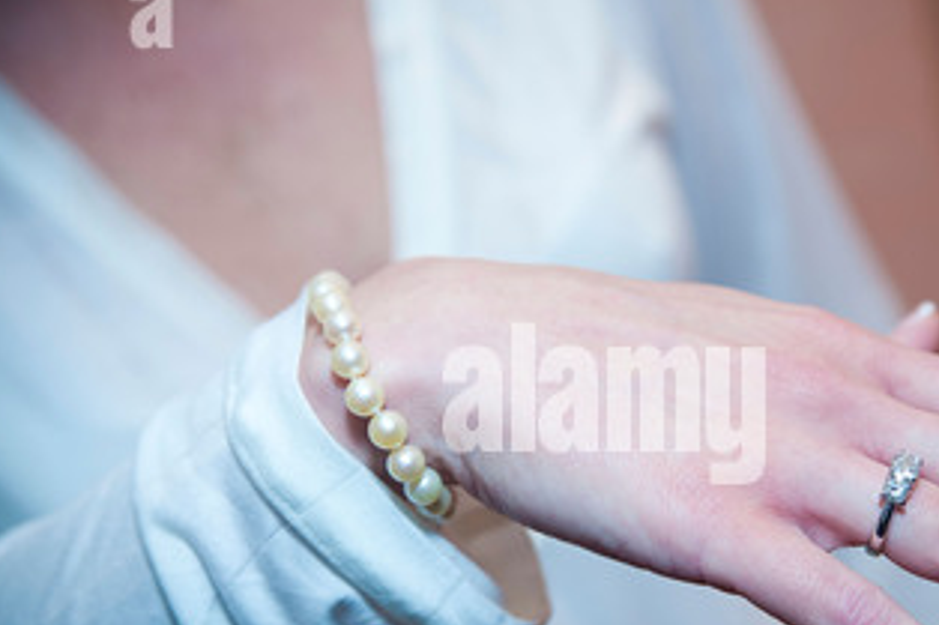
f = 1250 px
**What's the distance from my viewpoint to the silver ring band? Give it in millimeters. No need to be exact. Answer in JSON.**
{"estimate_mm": 240}

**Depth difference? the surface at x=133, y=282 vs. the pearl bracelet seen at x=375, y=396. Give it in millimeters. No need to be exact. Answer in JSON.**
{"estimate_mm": 97}

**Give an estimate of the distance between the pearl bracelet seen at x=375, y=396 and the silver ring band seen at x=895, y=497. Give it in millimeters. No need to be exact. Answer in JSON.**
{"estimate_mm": 103}

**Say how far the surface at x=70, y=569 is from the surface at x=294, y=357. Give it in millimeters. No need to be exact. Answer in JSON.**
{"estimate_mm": 70}

